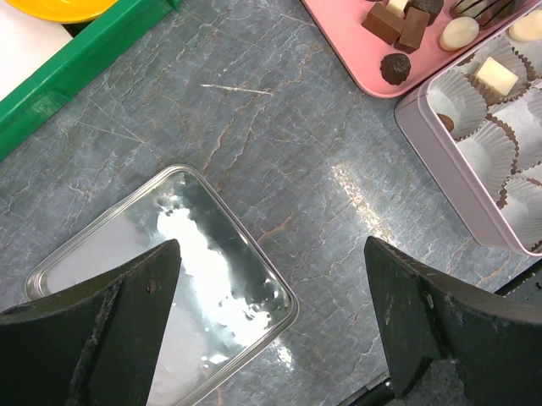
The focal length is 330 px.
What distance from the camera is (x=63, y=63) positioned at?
0.239 metres

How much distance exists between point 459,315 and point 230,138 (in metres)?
0.269

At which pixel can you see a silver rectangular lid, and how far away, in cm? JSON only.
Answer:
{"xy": [194, 229], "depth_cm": 30.9}

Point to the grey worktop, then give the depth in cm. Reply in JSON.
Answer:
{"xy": [279, 126], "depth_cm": 31.7}

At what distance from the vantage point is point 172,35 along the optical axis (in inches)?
12.09

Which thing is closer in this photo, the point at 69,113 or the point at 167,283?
the point at 167,283

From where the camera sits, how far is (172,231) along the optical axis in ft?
1.010

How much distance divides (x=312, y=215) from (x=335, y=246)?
0.126 ft

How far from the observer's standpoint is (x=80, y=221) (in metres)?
0.301

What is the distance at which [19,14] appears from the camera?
0.281 metres

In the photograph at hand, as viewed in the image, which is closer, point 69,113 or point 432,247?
point 69,113

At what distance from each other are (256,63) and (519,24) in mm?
257

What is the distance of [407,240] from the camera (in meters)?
0.330

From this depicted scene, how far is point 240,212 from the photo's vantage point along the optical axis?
31.4 cm

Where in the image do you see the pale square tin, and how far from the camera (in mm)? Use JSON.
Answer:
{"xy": [448, 181], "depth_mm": 313}

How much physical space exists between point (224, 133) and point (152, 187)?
8.4cm

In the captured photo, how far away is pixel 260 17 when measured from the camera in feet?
1.032

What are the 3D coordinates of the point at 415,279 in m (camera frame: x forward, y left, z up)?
(0.095, -0.040, -0.022)

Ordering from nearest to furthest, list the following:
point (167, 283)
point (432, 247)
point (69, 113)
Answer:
point (167, 283)
point (69, 113)
point (432, 247)

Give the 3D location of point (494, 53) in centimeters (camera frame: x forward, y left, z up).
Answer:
(31.0, -20.7, 14.2)
